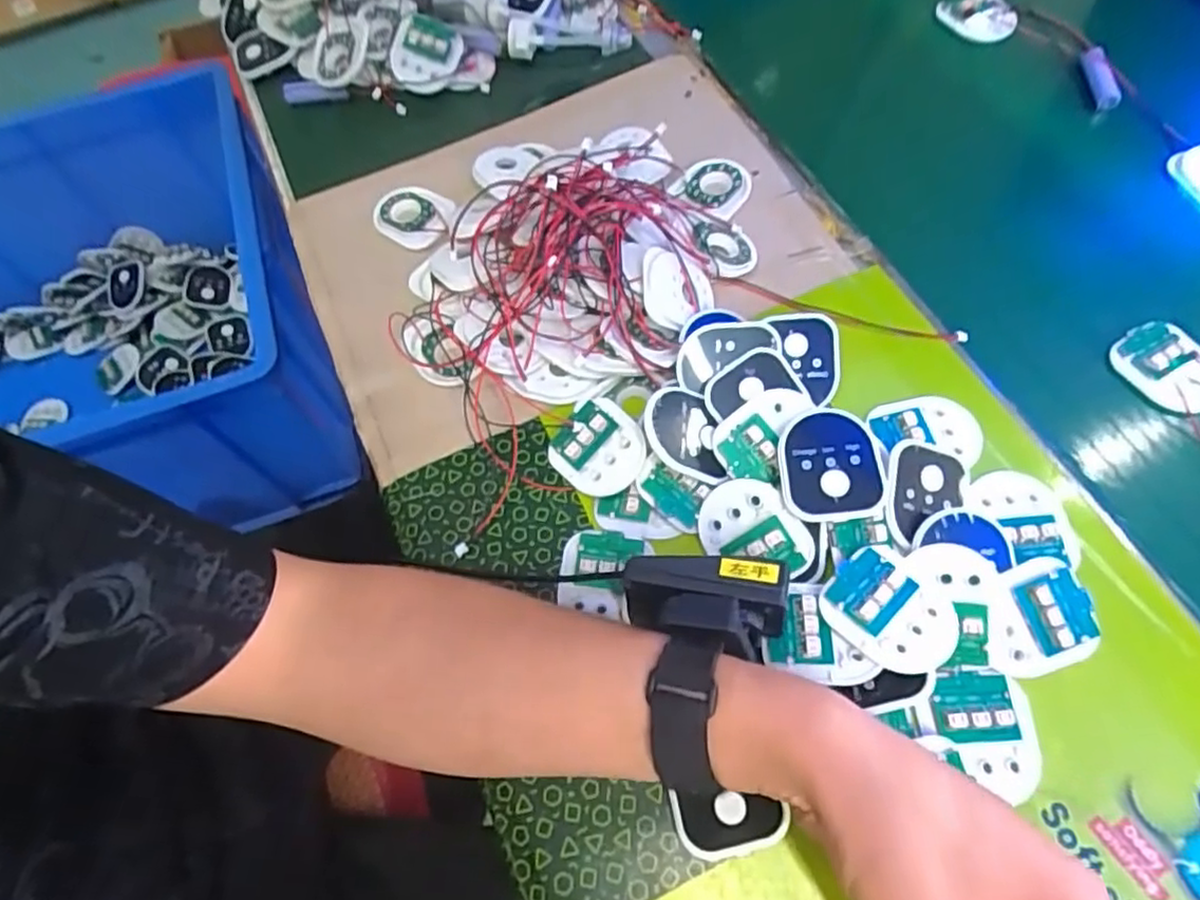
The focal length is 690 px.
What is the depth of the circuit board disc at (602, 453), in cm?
39.1
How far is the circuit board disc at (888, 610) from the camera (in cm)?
32.0
